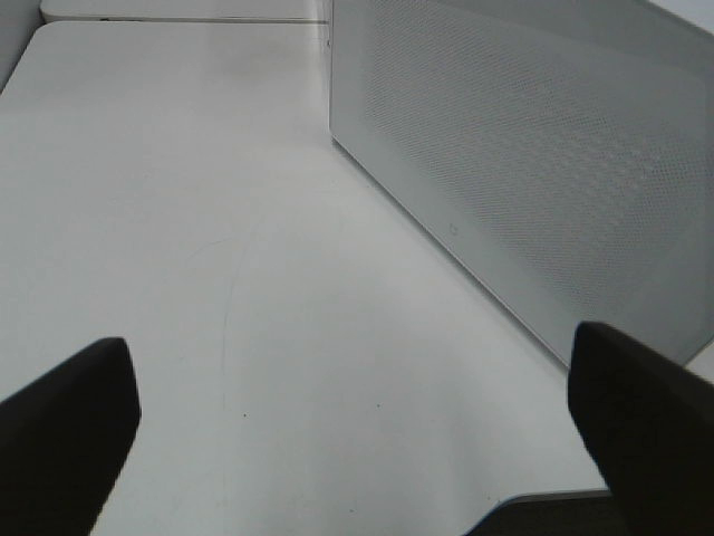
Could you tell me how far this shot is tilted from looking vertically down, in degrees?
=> 37°
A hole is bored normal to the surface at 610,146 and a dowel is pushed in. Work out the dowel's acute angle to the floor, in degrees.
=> 0°
